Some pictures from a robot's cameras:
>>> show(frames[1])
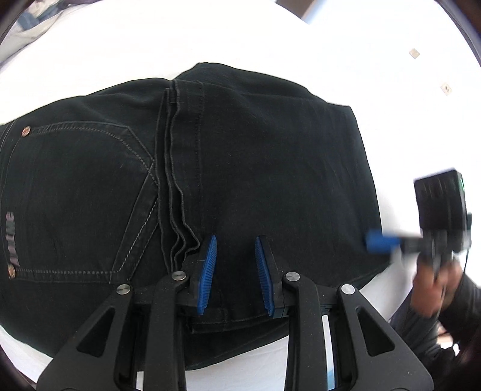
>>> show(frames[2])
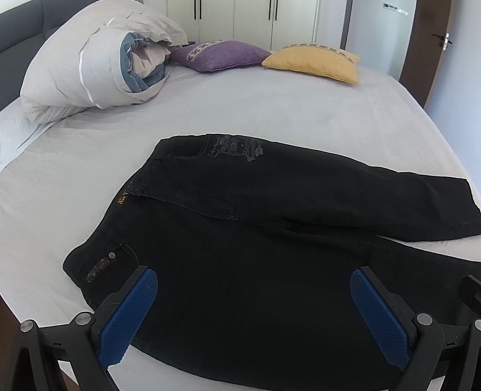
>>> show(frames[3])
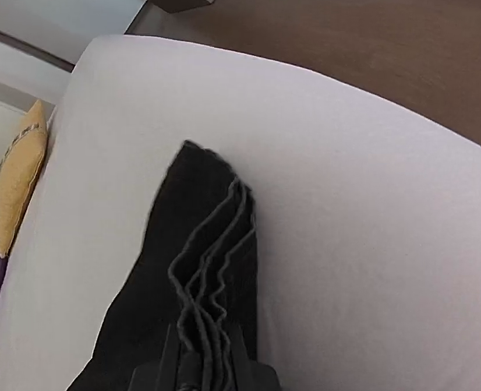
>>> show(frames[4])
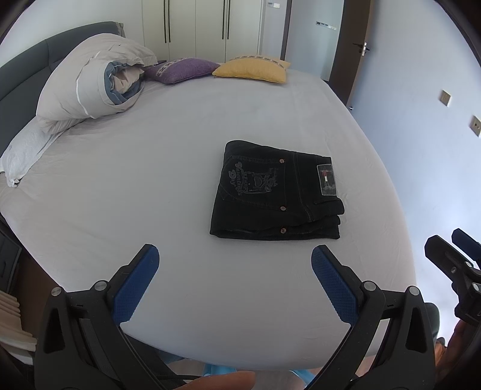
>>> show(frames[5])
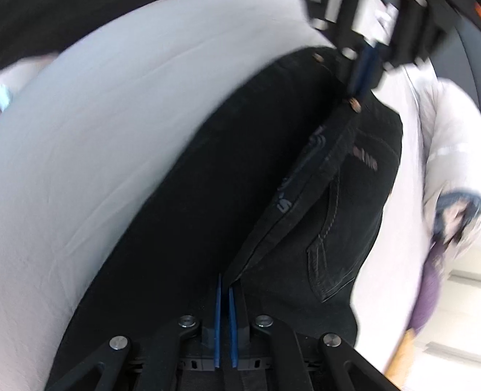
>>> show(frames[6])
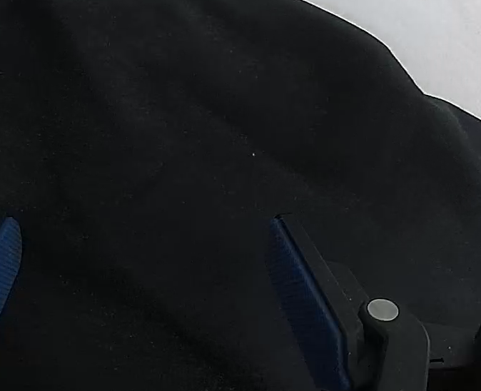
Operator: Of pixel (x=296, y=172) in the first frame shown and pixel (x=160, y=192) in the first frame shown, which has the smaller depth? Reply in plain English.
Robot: Pixel (x=160, y=192) in the first frame shown sits closer.
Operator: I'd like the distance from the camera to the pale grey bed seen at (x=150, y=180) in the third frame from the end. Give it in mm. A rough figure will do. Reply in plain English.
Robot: That's 383 millimeters.
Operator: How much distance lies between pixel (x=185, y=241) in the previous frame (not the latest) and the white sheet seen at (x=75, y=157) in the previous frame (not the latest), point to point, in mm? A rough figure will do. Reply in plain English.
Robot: Around 64 millimeters, point to point.
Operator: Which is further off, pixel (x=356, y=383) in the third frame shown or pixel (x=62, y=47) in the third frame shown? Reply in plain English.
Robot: Pixel (x=62, y=47) in the third frame shown lies farther out.
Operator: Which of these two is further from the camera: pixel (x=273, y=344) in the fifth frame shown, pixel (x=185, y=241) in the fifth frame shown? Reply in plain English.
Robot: Pixel (x=185, y=241) in the fifth frame shown is further away.
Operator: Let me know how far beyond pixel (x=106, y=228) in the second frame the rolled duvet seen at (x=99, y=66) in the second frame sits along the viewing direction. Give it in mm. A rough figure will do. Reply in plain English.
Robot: That's about 149 millimeters.
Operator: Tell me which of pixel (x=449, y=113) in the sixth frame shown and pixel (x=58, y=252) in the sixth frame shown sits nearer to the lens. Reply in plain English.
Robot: The closer one is pixel (x=58, y=252) in the sixth frame shown.
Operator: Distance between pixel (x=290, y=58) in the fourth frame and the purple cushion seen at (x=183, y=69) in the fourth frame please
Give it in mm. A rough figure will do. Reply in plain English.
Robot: 2533 millimeters or so.
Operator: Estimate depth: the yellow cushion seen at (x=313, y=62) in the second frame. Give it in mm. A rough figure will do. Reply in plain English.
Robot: Depth: 835 millimeters.
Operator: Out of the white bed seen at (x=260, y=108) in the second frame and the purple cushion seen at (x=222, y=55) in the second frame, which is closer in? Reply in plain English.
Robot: The white bed is closer.
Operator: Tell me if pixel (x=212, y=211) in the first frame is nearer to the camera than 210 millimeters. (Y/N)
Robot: Y
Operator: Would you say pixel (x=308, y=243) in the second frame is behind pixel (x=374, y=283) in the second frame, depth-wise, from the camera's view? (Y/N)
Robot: Y
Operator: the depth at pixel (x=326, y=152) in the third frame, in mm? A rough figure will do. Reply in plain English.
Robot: It's 181 millimeters away.
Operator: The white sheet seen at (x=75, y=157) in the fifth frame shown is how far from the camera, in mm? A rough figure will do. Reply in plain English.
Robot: I'd say 73 millimeters.
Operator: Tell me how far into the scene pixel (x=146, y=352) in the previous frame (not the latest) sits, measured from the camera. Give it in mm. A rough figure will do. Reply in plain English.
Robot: The depth is 56 millimeters.
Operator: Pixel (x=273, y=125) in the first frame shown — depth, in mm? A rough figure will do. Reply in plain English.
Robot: Maybe 144 millimeters.
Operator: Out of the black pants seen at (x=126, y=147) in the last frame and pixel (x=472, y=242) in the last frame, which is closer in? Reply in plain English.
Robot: The black pants seen at (x=126, y=147) in the last frame, I think.
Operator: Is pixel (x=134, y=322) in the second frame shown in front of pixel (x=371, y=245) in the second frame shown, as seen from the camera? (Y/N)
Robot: Y
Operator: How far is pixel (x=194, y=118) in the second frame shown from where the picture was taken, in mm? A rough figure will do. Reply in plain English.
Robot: About 596 millimeters.
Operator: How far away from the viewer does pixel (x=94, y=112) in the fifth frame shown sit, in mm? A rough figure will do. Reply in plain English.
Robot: The camera is 77 millimeters from pixel (x=94, y=112) in the fifth frame shown.
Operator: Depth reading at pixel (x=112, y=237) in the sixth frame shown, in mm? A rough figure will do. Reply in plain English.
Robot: Approximately 119 millimeters.
